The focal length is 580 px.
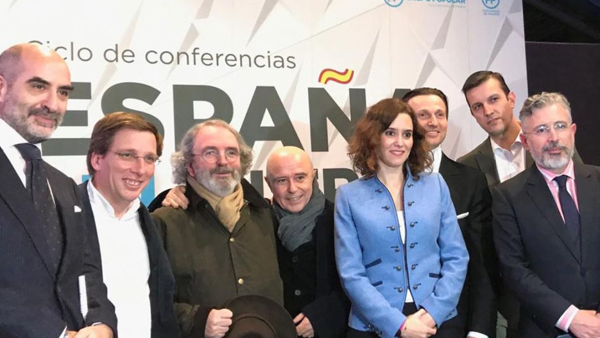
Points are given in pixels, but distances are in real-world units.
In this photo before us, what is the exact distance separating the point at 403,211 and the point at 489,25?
10.6 feet

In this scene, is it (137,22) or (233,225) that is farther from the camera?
(137,22)

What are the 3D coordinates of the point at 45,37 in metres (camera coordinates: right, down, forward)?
(-1.89, -0.97, 4.33)

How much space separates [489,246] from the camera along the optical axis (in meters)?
3.02

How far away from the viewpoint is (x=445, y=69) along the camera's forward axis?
203 inches

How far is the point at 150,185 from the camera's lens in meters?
4.54

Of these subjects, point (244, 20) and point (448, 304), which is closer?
point (448, 304)

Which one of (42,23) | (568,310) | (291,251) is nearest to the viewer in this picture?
(568,310)

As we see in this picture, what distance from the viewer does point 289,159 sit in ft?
10.2

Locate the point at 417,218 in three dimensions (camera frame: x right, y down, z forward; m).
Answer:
(0.54, 0.23, 2.69)

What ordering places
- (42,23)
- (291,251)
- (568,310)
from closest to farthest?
1. (568,310)
2. (291,251)
3. (42,23)

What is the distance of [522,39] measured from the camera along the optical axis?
5390 millimetres

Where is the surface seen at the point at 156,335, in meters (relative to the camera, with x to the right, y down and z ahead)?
(-0.62, 0.71, 2.51)

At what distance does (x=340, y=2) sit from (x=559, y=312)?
3281 mm

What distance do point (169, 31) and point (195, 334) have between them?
2741 millimetres

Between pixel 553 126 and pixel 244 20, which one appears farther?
pixel 244 20

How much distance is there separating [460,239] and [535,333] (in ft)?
1.80

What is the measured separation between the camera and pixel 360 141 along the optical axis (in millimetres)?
2877

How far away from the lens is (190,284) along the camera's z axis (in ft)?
9.10

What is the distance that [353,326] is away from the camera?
9.03 ft

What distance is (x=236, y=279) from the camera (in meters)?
2.80

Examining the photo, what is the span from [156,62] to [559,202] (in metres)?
3.12

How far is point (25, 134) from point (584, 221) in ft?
7.82
